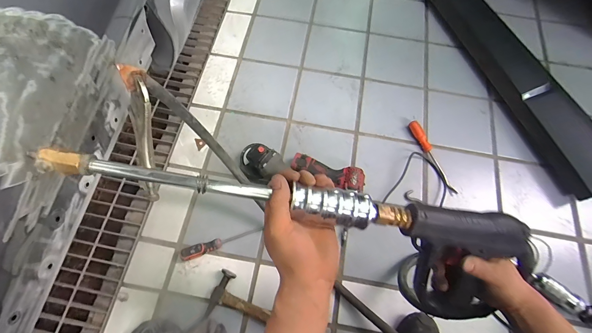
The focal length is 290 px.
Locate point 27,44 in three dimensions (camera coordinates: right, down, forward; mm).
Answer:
(-275, -124, 292)

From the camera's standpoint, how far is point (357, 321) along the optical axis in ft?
2.248

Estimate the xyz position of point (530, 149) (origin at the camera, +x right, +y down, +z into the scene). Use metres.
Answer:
(0.705, -0.051, 0.860)

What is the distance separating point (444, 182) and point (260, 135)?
0.564 metres

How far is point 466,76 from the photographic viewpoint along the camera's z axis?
1.040m

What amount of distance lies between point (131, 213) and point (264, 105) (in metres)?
0.503

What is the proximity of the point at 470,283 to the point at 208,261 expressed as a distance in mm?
573

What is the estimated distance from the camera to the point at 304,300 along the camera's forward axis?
0.294m

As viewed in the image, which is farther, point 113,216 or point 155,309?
point 113,216

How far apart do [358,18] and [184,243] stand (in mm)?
1002

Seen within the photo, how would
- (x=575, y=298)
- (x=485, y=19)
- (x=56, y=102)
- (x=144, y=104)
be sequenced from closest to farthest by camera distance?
(x=56, y=102) < (x=144, y=104) < (x=575, y=298) < (x=485, y=19)

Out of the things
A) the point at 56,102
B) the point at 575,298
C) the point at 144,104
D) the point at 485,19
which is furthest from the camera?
the point at 485,19

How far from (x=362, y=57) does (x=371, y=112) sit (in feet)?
0.686

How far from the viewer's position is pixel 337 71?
40.16 inches

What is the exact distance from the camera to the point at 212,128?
88.5cm

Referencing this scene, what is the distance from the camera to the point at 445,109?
98.6 centimetres

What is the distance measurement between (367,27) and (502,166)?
67.0cm

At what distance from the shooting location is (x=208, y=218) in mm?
760

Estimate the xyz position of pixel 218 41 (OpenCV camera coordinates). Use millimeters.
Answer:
(-276, -448, 1021)

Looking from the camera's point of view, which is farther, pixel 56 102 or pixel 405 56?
pixel 405 56

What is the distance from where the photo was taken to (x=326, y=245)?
330 millimetres

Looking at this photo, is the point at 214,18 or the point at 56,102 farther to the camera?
the point at 214,18

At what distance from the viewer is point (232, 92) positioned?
949 millimetres
